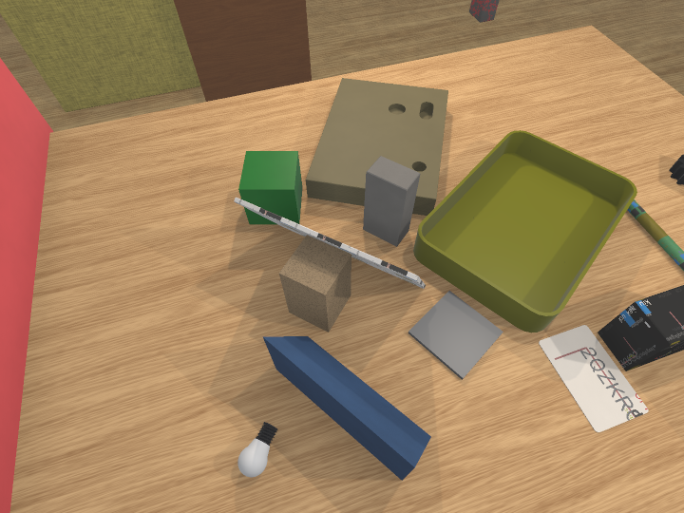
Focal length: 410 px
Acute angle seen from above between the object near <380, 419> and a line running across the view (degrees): 40
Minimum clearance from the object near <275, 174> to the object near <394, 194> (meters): 0.073
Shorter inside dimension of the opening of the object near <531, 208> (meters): 0.147
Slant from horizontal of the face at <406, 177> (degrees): 0
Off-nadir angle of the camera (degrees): 34
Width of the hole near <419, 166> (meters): 0.017
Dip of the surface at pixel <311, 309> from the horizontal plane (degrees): 90
